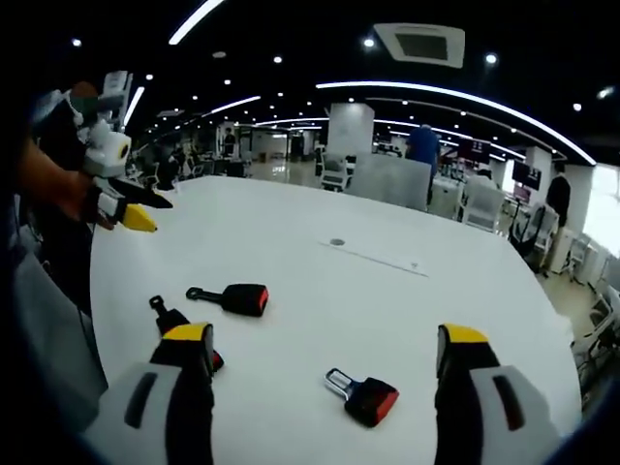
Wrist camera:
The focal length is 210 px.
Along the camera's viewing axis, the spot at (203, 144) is 5.233 m out.
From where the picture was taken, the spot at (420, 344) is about 0.252 m away.
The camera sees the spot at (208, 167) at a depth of 5.008 m.
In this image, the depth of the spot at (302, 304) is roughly 0.331 m.
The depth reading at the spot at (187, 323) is 0.226 m.
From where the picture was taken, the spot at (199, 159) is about 4.939 m away.
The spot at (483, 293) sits 0.355 m from the camera.
